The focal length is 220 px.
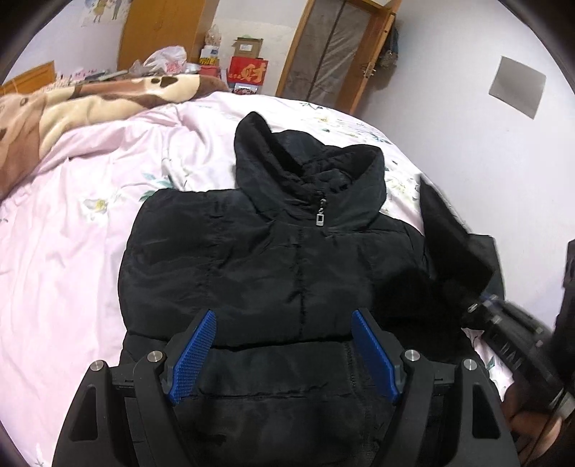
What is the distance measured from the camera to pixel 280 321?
0.658 ft

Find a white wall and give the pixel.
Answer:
[485,162]

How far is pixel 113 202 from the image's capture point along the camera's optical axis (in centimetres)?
26.9

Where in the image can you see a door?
(334, 58)

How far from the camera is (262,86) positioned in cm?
199.6

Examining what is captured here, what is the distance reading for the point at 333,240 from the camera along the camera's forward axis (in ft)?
0.91

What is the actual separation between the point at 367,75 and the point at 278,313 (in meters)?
2.19

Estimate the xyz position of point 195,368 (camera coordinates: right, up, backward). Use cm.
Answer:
(-3.8, -5.0, -7.9)

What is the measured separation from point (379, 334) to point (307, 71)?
3.09 meters

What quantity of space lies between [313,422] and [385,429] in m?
0.08

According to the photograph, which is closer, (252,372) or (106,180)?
(252,372)

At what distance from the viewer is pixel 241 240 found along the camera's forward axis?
22.9 cm

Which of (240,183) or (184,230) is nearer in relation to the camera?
(184,230)

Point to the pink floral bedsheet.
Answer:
(72, 252)

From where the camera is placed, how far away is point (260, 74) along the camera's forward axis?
1823 mm

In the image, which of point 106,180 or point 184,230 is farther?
point 106,180

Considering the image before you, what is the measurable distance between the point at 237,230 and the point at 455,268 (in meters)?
0.22

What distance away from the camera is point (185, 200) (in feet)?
0.73

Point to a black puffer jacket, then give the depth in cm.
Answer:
[273, 266], 22.7 cm

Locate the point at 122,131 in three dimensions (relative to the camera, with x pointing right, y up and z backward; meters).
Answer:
(-0.400, 0.292, -0.369)

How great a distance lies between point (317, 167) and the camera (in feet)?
1.39
